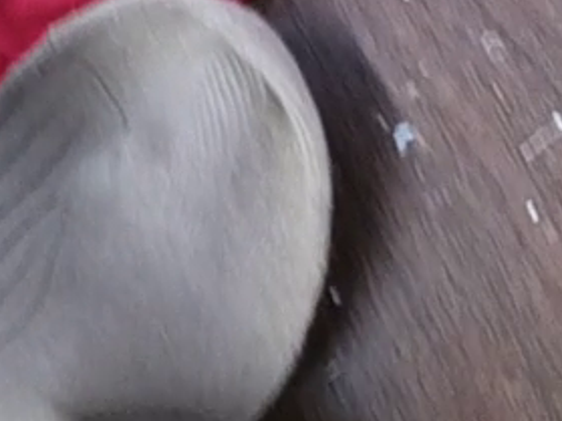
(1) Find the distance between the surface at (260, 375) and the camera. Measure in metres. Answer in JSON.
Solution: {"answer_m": 0.102}
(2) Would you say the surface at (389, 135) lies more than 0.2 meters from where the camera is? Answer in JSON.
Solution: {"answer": false}
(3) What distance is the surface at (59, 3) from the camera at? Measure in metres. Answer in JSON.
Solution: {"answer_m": 0.118}
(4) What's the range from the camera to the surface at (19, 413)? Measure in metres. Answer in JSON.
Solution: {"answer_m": 0.108}
